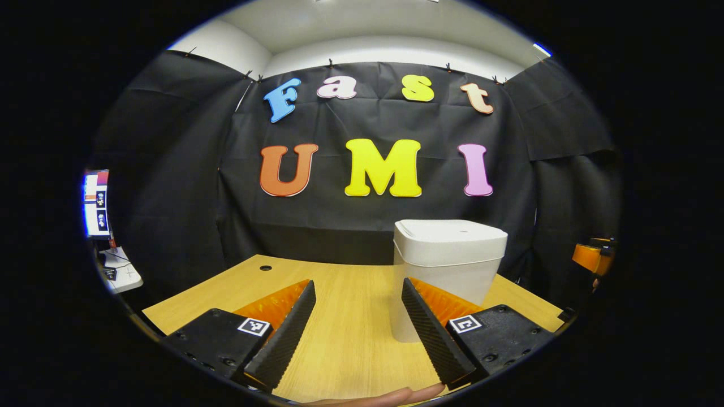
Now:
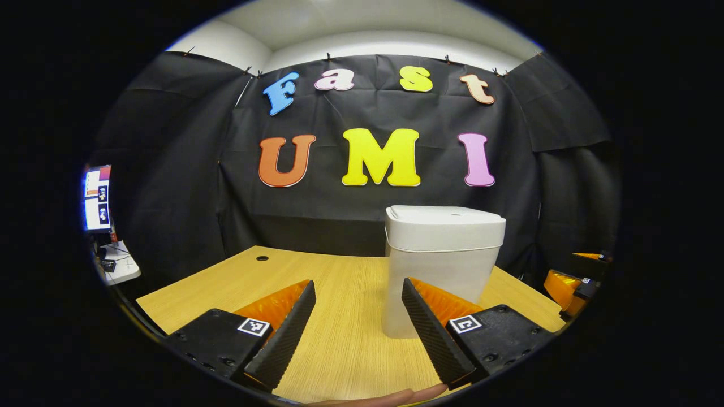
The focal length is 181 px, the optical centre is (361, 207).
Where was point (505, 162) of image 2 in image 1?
[503, 171]
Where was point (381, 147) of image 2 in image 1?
[383, 157]
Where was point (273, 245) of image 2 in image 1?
[275, 254]
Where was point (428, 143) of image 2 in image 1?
[429, 154]
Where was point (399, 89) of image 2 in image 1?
[401, 98]
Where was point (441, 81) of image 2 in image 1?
[442, 90]
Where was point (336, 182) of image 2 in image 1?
[338, 193]
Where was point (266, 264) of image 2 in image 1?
[269, 273]
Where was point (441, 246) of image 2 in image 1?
[451, 260]
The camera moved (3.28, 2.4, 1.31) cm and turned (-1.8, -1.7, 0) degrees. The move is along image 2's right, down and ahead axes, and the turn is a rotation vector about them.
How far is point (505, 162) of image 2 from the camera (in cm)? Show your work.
In image 1: (503, 171)
Lens distortion: too large to triangulate
Depth ≈ 62.8 cm
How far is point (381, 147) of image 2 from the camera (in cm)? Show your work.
In image 1: (383, 157)
Lens distortion: too large to triangulate
Depth ≈ 75.1 cm
